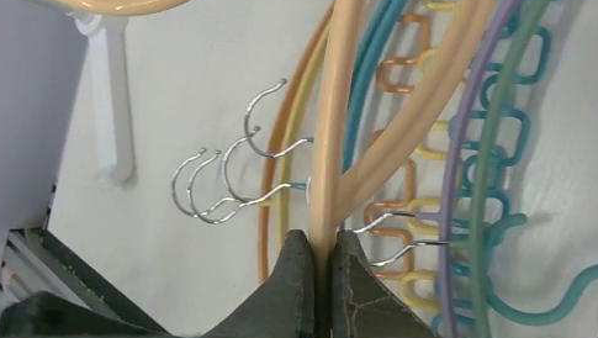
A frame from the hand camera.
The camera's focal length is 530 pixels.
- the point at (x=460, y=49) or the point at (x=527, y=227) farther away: the point at (x=527, y=227)
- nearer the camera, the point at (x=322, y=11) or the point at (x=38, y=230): the point at (x=322, y=11)
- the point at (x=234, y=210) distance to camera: 44 cm
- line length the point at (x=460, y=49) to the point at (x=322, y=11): 30 cm
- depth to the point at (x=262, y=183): 41 cm
